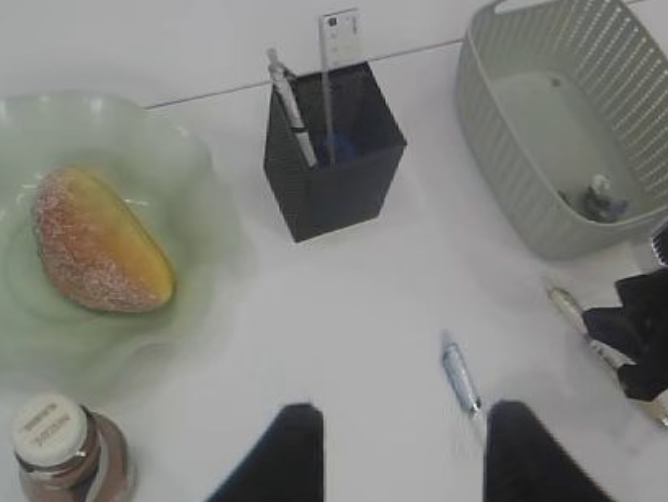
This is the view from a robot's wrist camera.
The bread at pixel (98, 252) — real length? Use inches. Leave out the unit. 4.3
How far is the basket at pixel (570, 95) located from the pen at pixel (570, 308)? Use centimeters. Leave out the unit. 21.6
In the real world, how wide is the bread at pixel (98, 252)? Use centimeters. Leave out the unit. 6.8
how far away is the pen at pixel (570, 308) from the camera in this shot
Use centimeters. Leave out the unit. 64.0
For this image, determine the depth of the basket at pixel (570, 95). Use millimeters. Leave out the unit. 743
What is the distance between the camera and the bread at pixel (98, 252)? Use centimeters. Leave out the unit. 51.9
